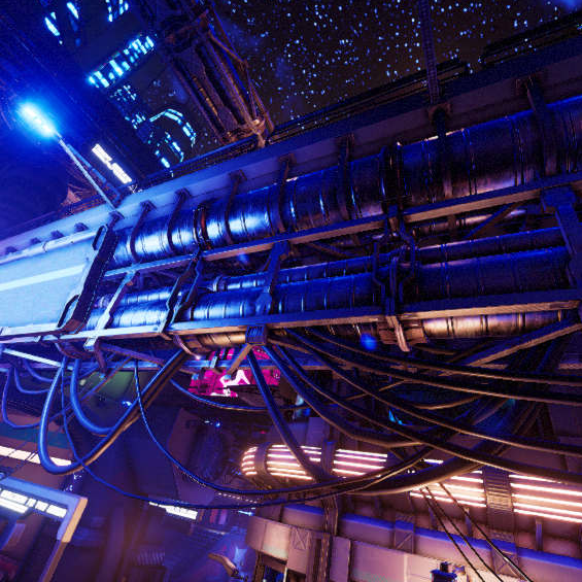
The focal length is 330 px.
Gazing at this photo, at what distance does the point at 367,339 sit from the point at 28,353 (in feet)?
39.6

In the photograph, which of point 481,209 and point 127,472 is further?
point 127,472

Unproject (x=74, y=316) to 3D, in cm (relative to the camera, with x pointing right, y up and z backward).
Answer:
(-516, -62, -797)

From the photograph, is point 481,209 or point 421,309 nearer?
point 421,309

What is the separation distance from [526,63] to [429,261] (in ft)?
12.9

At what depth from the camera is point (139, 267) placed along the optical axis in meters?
9.64

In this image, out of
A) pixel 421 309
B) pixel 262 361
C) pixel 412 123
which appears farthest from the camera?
pixel 262 361

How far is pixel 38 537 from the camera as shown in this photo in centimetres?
2541

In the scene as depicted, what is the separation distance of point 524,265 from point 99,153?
167ft

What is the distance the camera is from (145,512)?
2438 centimetres

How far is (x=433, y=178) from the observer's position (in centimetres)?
617

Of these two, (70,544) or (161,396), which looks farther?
(161,396)

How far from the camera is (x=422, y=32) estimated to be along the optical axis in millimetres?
5897

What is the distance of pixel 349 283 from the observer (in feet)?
20.3

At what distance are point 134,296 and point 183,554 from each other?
40515 millimetres

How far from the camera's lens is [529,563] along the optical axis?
5937 millimetres

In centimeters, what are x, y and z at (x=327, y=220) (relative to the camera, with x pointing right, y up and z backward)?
(81, 155, -731)

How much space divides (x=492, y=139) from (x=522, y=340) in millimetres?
3532

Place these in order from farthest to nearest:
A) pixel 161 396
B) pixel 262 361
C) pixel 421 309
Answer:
pixel 161 396 → pixel 262 361 → pixel 421 309

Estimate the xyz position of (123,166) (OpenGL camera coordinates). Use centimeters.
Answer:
(-2326, 1729, -4632)

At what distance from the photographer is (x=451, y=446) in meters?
4.23

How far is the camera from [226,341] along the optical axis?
7.54 metres

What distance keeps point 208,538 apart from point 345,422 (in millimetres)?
42035
